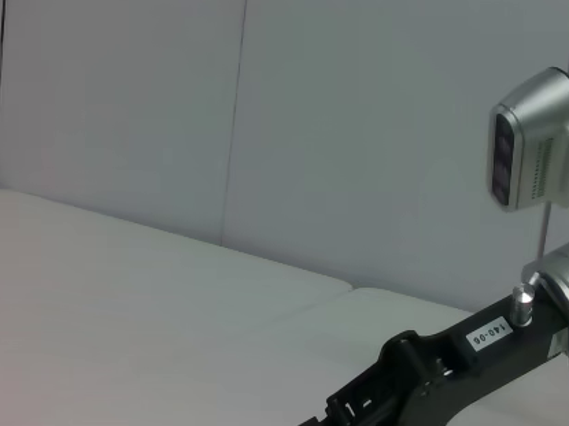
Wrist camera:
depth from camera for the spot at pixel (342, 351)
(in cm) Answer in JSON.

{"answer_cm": 72.4}

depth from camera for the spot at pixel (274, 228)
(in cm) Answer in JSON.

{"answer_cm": 102.1}

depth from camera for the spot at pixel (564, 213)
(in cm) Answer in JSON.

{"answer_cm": 84.8}

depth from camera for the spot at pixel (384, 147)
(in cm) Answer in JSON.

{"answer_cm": 93.7}

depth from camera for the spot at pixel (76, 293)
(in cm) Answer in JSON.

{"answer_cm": 78.9}

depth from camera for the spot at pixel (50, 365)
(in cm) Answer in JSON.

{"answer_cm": 61.4}

